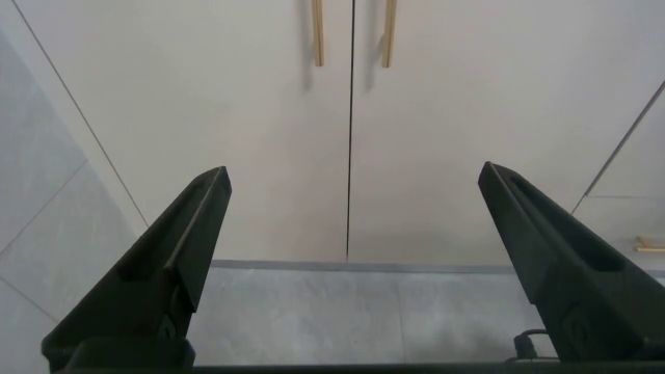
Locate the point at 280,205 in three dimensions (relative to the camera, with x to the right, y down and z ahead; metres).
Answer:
(-0.085, 0.024, 0.574)

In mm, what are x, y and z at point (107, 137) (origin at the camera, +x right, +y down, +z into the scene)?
(-325, -77, 492)

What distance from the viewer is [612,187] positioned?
0.538 meters

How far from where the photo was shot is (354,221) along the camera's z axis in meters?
0.597

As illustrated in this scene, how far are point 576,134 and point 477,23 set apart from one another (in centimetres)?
23.2

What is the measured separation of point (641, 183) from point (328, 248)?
525 mm

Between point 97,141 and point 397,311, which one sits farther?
point 397,311

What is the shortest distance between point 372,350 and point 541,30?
60.0 centimetres

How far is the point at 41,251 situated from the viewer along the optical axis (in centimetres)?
47.0

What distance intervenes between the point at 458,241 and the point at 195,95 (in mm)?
509

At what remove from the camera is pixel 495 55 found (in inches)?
15.44

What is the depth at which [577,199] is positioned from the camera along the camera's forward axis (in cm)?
55.8

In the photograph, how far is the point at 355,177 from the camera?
20.67 inches

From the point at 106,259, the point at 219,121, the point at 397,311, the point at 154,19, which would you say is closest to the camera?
the point at 154,19

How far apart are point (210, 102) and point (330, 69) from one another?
165 millimetres

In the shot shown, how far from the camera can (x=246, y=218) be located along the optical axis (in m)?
0.601

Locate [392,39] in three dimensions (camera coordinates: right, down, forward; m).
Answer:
(0.068, -0.167, 0.377)

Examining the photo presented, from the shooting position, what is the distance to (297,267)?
2.584 ft

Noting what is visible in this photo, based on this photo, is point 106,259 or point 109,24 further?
point 106,259

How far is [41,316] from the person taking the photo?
47.5cm

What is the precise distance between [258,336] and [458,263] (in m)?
0.434

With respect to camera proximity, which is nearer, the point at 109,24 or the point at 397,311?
the point at 109,24

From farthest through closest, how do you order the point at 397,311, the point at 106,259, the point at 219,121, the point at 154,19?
1. the point at 397,311
2. the point at 106,259
3. the point at 219,121
4. the point at 154,19
